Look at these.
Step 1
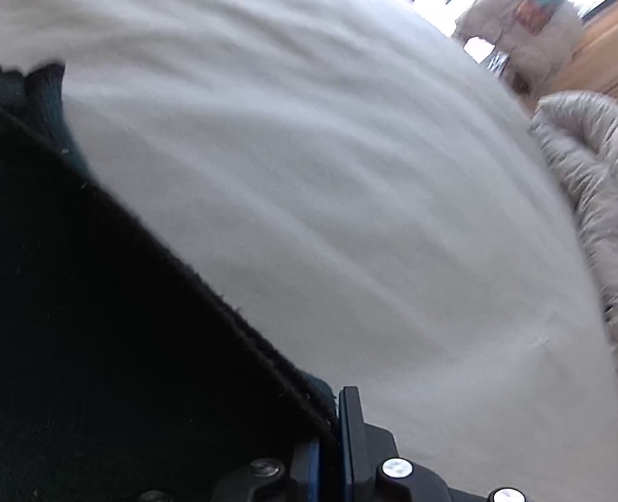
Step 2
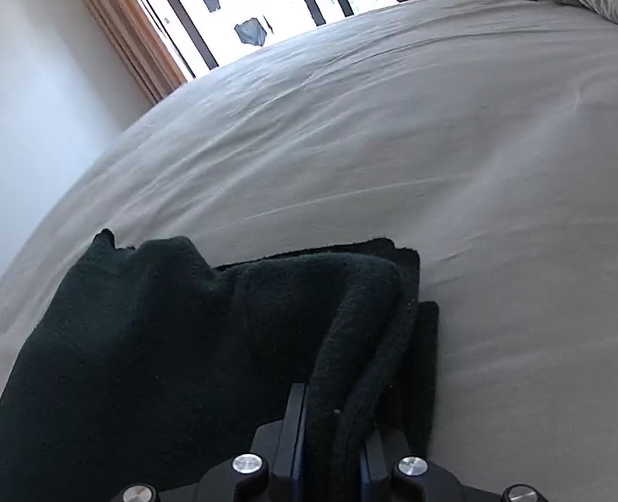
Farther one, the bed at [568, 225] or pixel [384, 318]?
The bed at [568, 225]
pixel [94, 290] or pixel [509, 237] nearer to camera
Pixel [509, 237]
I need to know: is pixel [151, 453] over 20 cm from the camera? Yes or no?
No
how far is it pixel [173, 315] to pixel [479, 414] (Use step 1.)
20.3 cm
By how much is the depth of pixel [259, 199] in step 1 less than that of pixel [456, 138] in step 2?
4.6 cm
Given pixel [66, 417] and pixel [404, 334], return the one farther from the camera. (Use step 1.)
Pixel [404, 334]
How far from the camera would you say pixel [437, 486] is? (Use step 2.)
6.3 cm
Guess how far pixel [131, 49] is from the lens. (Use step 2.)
204.3 cm
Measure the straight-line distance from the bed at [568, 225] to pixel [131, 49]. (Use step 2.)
274.4 cm
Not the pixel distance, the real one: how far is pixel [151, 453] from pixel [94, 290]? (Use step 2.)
11.4 cm
